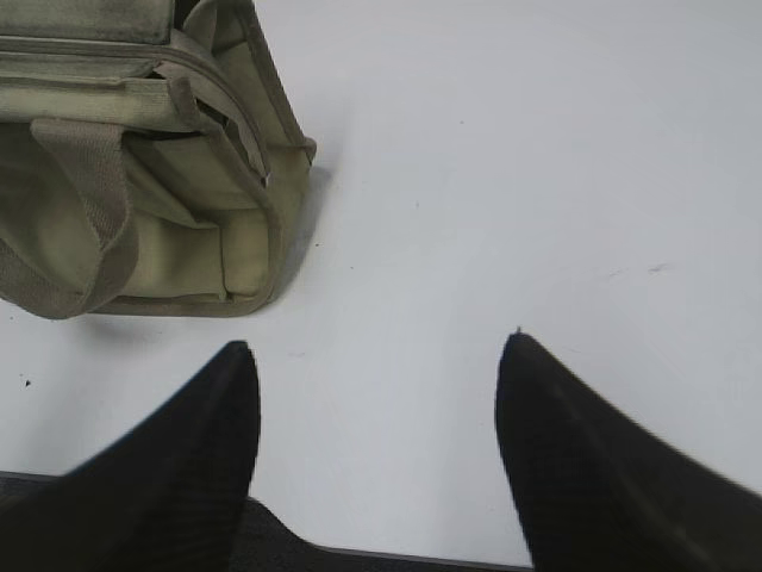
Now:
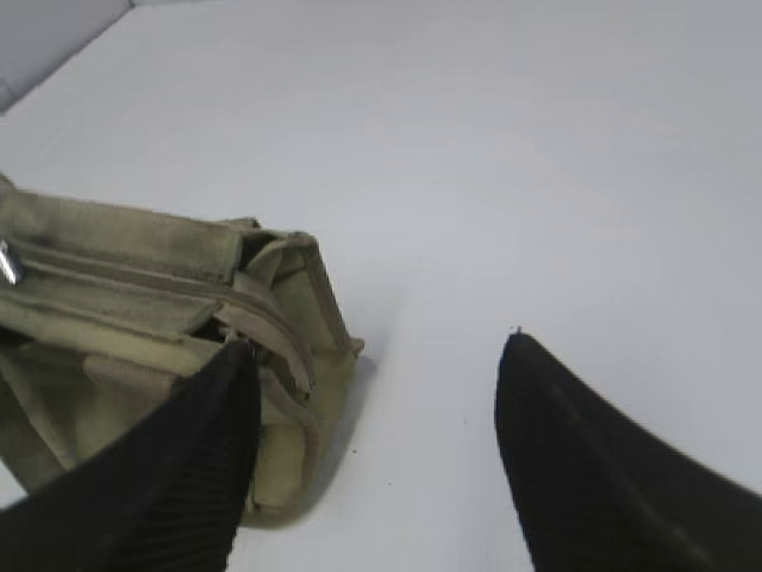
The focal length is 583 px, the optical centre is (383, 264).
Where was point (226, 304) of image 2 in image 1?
[166, 62]
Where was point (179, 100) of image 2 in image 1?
out of view
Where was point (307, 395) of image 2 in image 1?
[263, 180]
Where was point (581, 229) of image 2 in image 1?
[522, 32]
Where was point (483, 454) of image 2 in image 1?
[439, 234]
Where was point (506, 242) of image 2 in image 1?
[450, 52]
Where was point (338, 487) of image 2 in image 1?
[306, 277]
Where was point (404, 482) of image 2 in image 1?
[367, 265]
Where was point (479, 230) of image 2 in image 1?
[422, 44]
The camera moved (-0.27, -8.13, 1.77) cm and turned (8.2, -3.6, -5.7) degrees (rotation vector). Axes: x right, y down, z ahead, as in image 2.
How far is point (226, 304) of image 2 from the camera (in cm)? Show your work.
Same point in image 1: (166, 62)
Lens distortion: small
With the camera's turn undone = (166, 62) rotated by (-8.2, 3.6, 5.7) degrees = (230, 137)
Parallax in y = 137 − 304 = -167 px
Pixels from centre = 137 − 264 = -127 px
Depth = (focal length × move down − pixels from centre × move ahead) ÷ parallax = (583 × (-8.13) − (-127) × 1.77) ÷ (-167) = (-4739.79 − (-224.79)) ÷ (-167) = -4515 ÷ (-167) = 27.0 cm
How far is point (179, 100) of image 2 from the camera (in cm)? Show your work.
Same point in image 1: out of view, so can't triangulate
Estimated depth ≈ 72.9 cm
